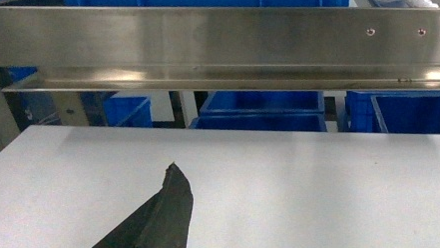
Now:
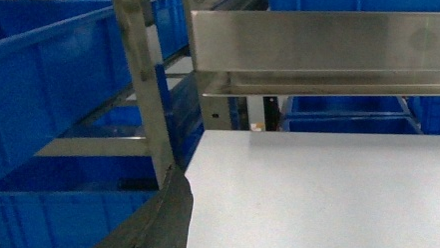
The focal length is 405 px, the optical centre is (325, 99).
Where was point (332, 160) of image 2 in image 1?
[142, 155]
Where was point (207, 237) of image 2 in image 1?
out of view
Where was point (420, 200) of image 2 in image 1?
[204, 194]
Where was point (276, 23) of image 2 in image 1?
[57, 18]
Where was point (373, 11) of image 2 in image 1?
[158, 6]
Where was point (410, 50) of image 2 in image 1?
[196, 45]
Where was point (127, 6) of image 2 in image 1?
out of view
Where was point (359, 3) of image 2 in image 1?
out of view
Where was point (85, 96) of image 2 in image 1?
out of view
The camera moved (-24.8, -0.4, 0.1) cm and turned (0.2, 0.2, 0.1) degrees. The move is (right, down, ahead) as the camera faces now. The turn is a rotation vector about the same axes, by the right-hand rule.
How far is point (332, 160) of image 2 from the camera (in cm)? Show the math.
In image 1: (142, 155)
Lens distortion: small
Corrected for the turn = (142, 155) rotated by (-0.2, -0.2, -0.1) degrees = (140, 157)
Disparity in x = 140 - 332 = -192 px
Pixels from centre = 140 - 325 = -185 px
Depth = (focal length * move right - pixels from centre * move ahead) / disparity = (405 * (-24.8) - (-185) * 0.1) / (-192) = (-10044 - (-18.5)) / (-192) = -10025.5 / (-192) = 52.2 cm
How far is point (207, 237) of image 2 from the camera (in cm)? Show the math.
In image 1: out of view, so can't triangulate
Depth by eye ~ 41.1 cm
